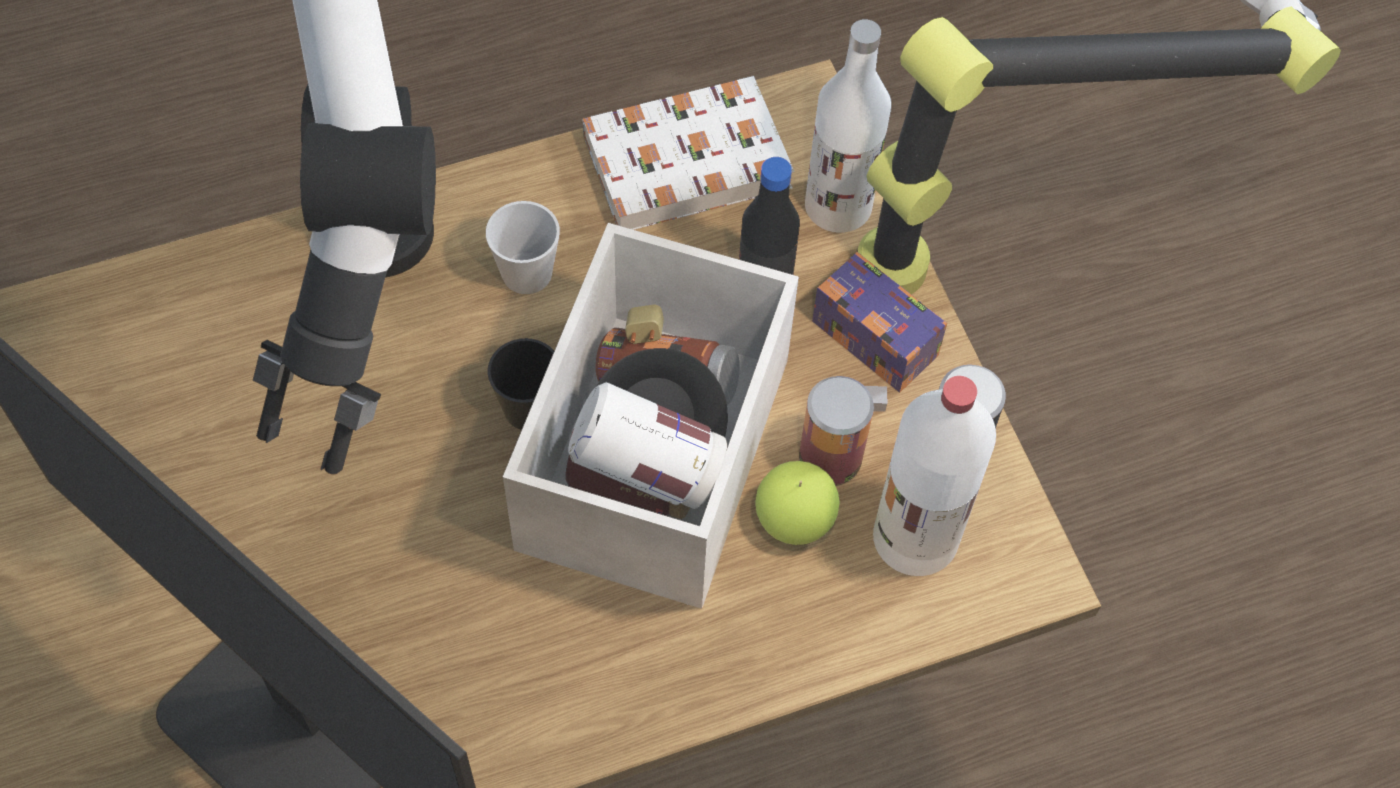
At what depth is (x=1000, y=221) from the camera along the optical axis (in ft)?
10.101

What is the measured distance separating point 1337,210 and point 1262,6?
3.866 feet

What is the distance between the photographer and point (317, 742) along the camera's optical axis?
1.810 m

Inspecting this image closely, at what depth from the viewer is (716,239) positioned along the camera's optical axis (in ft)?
6.911

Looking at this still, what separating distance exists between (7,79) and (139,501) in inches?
76.07

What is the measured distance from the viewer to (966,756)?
8.686 feet

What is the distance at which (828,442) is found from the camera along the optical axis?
187.9 centimetres

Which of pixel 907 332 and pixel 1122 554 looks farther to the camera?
pixel 1122 554

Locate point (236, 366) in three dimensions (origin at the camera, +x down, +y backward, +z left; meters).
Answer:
(-0.029, -2.014, 0.492)

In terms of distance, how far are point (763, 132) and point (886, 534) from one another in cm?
51.7

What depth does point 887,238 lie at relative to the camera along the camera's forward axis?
2006 mm

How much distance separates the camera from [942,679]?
8.861 ft

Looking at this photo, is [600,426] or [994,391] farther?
[994,391]

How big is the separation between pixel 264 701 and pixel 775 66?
172.0 cm

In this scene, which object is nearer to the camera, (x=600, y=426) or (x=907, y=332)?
(x=600, y=426)

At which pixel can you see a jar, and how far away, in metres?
(647, 446), 1.754 metres

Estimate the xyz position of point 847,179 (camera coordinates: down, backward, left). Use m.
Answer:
(-0.229, -2.025, -0.157)

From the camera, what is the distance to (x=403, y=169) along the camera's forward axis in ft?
4.999
